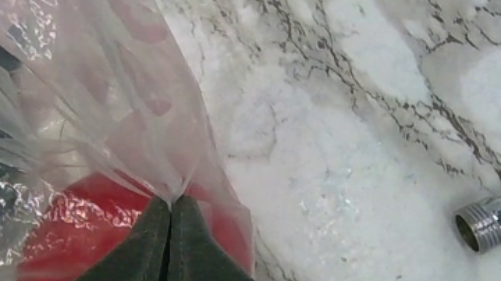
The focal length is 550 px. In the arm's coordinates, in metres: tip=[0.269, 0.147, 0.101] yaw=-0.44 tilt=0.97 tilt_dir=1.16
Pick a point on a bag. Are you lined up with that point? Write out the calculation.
Bag: pixel (0, 102)
Spot straight below the gripper: (192, 201)
Gap right in the image ≈ -0.082 m
Gap up in the image ≈ 0.043 m
Image right, in the arm's axes = (cos(yaw), sin(yaw)) = (cos(-0.44), sin(-0.44)) = (0.905, -0.426)
Image up, in the arm's axes = (-sin(yaw), cos(yaw)) = (0.426, 0.905)
Move = gap right × image right + gap up × image up = -0.082 × (0.905, -0.426) + 0.043 × (0.426, 0.905) = (-0.056, 0.074) m
Target = tip + move = (0.269, 0.147) + (-0.056, 0.074) = (0.213, 0.221) m
Length of the move = √((-0.056)² + 0.074²) = 0.093 m
Lined up (within 0.02 m)? 0.093 ≥ 0.02, so no
